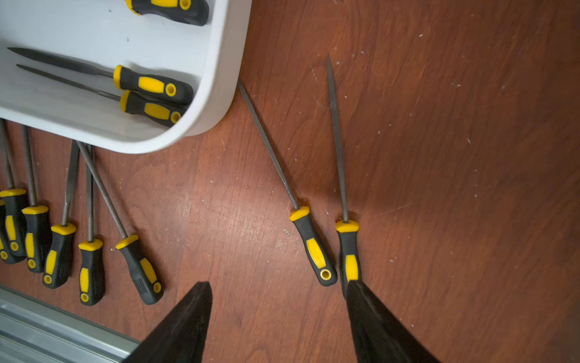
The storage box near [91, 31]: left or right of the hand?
left
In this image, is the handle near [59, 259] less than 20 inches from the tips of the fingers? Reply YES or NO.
YES
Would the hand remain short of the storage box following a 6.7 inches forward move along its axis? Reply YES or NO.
NO
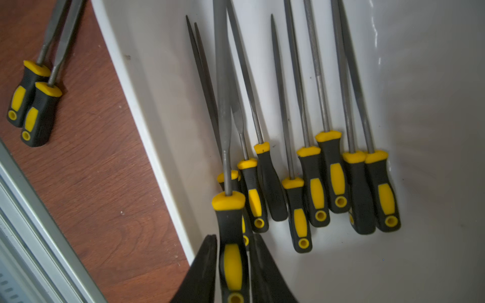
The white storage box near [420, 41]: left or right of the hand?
right
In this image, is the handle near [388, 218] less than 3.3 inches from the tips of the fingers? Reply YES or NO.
NO
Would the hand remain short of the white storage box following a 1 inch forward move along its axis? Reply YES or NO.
YES
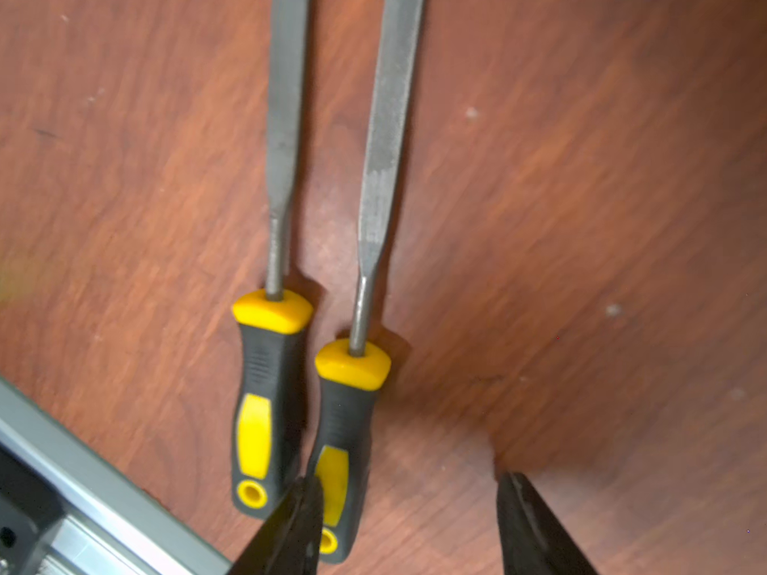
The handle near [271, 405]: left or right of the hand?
left
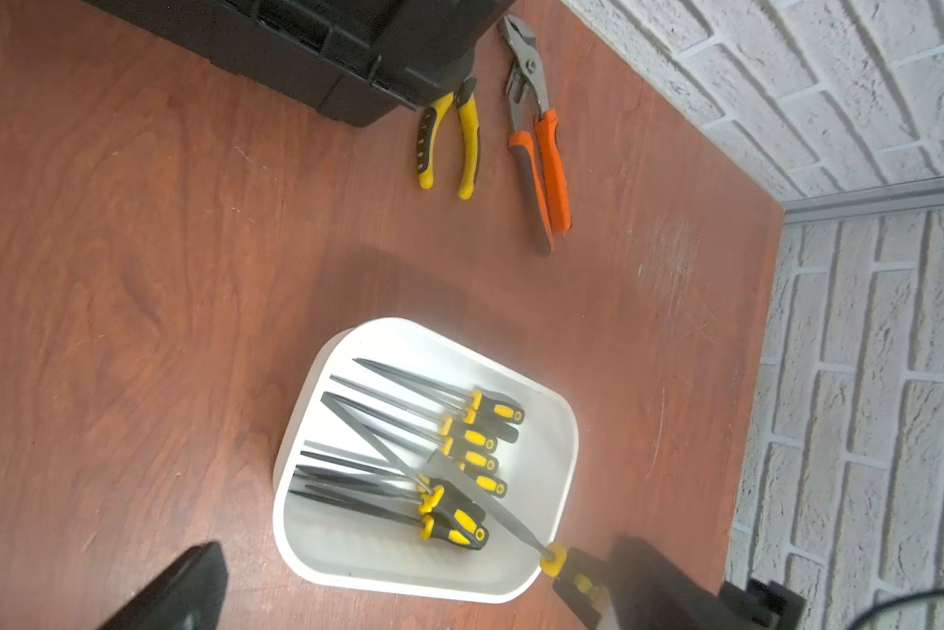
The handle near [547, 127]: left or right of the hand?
right
